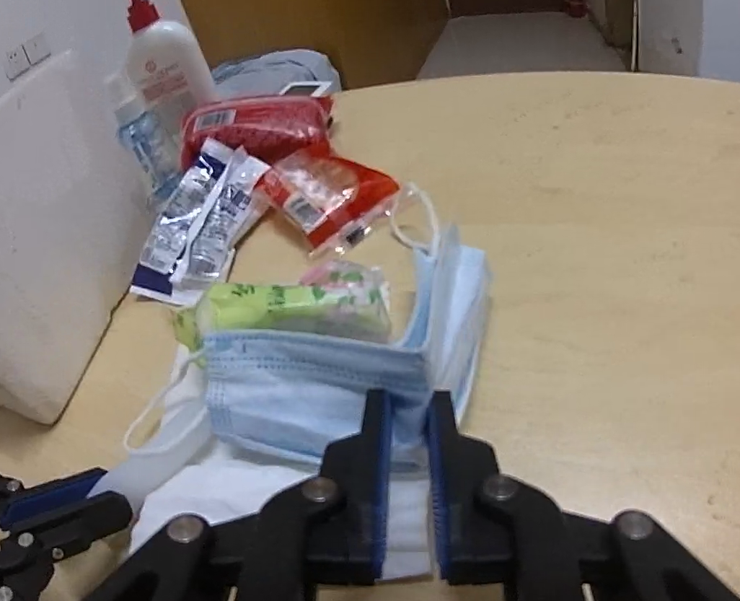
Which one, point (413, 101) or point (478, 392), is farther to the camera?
point (413, 101)

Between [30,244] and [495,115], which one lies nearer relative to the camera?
[30,244]

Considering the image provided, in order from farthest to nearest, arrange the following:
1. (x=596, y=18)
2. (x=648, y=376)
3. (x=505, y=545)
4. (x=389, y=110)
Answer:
(x=596, y=18), (x=389, y=110), (x=648, y=376), (x=505, y=545)

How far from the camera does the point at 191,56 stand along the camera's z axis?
0.31 meters

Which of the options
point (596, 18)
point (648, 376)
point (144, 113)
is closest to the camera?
point (648, 376)

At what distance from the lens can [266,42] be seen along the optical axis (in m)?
1.47

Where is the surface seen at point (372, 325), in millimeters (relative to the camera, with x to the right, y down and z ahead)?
(1, 9, 155)

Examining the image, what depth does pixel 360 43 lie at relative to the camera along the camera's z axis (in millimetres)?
1635

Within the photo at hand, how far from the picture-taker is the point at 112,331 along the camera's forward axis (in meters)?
0.25

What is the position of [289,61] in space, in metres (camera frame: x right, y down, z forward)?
(-0.298, -0.833, 1.377)

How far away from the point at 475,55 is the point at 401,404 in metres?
2.89

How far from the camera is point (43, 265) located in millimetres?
207

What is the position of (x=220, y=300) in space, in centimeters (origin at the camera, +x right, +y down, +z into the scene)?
(-5.6, 0.0, 15.8)

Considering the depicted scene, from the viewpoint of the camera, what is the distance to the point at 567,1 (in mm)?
2706

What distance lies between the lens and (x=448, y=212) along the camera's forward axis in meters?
0.24

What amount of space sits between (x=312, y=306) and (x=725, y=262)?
19.1 cm

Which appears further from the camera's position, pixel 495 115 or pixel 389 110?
pixel 389 110

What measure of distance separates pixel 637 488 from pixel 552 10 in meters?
4.07

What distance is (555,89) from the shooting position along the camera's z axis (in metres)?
0.31

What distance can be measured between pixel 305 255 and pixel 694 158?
0.25m

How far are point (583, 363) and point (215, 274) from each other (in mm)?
200

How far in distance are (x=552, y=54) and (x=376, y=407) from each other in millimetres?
2846

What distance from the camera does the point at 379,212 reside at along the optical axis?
9.76 inches
